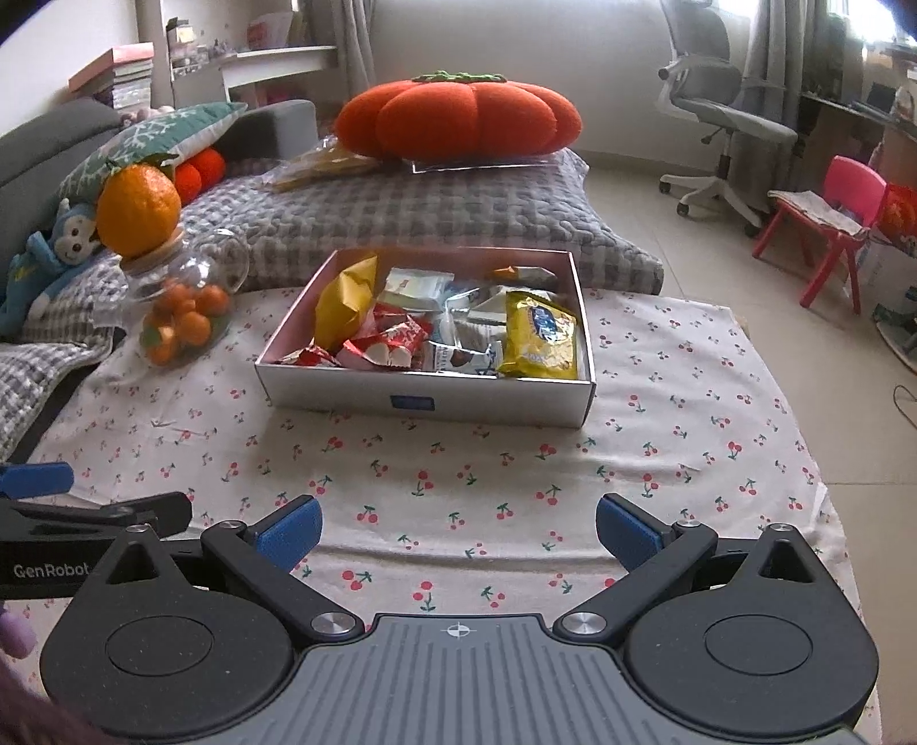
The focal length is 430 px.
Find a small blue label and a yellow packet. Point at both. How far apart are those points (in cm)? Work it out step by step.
Small blue label: at (402, 402), depth: about 30.6 cm
Yellow packet: at (539, 327), depth: about 30.5 cm
Offset in the image plane: about 11.3 cm
Depth offset = 30.6 - 30.5 = 0.1 cm
Total distance = sqrt(offset in the image plane^2 + depth offset^2) = sqrt(11.3^2 + 0.1^2) = 11.3 cm
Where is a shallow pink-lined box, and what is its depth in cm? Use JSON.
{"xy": [485, 399], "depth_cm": 29.4}
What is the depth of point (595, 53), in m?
1.488
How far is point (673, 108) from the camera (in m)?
1.260
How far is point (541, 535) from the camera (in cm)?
24.6
